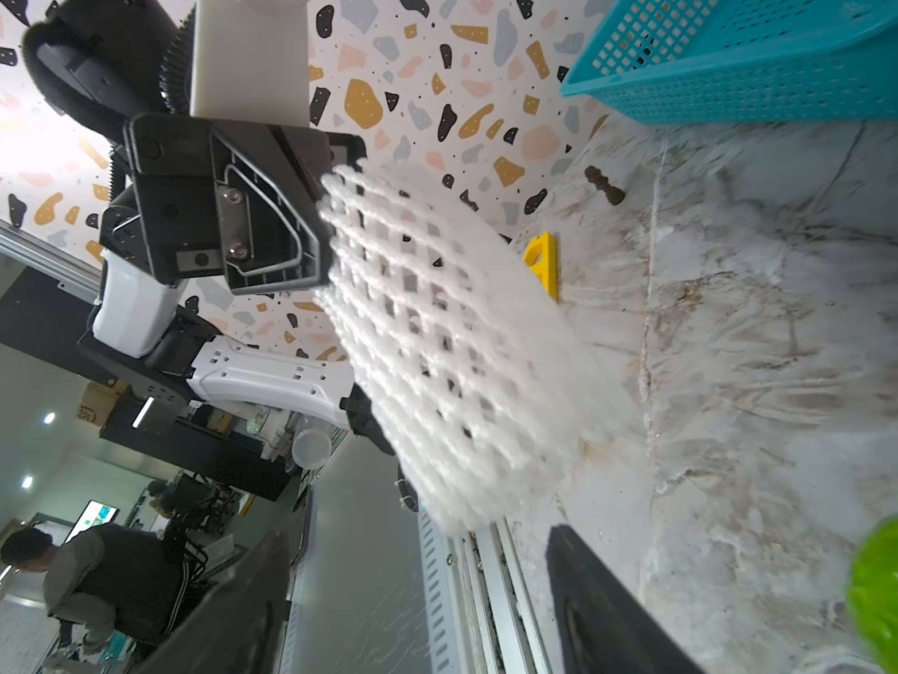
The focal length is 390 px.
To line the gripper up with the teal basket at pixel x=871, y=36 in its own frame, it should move 21.5cm to the right and 12.1cm up.
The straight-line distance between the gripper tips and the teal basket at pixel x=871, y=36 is 29.6cm.
